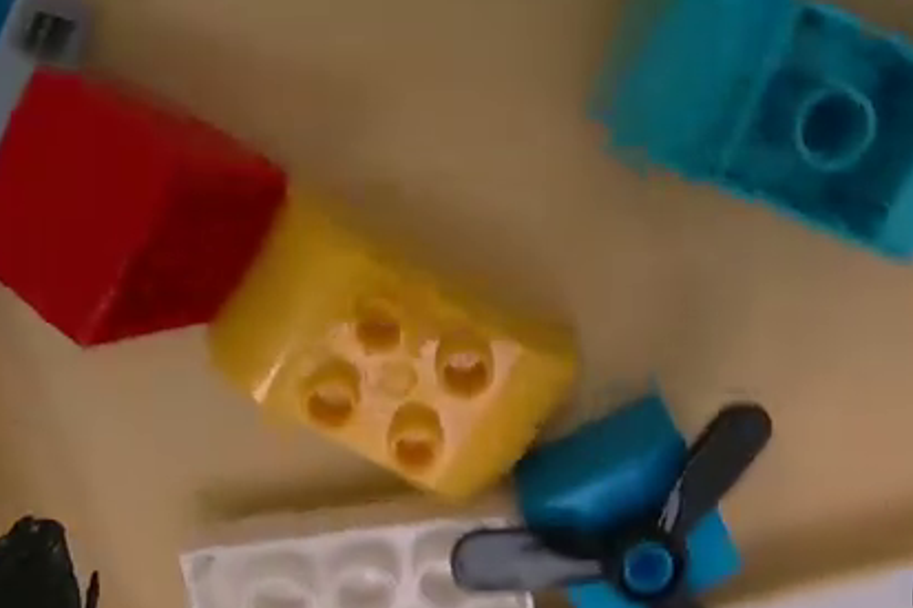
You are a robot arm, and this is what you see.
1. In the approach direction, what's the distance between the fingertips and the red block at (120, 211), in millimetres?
Looks like 47 mm.
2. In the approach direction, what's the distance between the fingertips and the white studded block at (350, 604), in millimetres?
Looks like 53 mm.
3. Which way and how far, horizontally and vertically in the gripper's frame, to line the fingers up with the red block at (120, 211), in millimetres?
The sideways and vertical offset from the gripper's axis to the red block at (120, 211) is 55 mm to the left and 24 mm up.
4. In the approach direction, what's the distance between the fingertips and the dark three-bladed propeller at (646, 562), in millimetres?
Looks like 43 mm.
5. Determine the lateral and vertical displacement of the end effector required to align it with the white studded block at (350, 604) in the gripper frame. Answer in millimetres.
The alignment correction needed for the white studded block at (350, 604) in the gripper's own frame is 28 mm to the left and 63 mm down.
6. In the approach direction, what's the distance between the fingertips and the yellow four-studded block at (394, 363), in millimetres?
Looks like 53 mm.
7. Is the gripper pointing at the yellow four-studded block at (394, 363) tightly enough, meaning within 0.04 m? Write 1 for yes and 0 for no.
1
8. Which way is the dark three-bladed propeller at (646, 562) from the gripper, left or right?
From what I can see, right.
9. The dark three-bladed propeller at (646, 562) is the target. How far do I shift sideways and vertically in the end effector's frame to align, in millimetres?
Move the gripper 27 mm to the right and 42 mm down.
